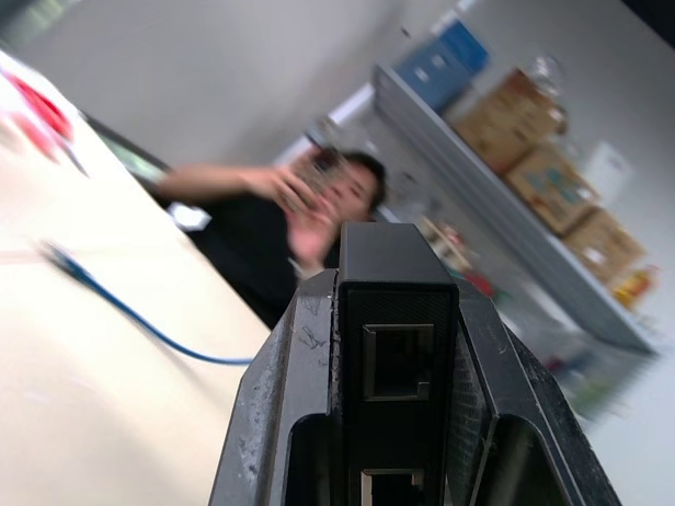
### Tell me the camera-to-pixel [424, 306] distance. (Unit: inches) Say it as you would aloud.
three inches

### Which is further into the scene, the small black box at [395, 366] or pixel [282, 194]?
pixel [282, 194]

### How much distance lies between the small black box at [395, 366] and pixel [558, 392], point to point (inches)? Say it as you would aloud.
one inch

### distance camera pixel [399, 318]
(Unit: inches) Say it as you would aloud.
three inches

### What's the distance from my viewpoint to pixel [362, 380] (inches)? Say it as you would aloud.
three inches

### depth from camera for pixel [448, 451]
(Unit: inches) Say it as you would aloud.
three inches

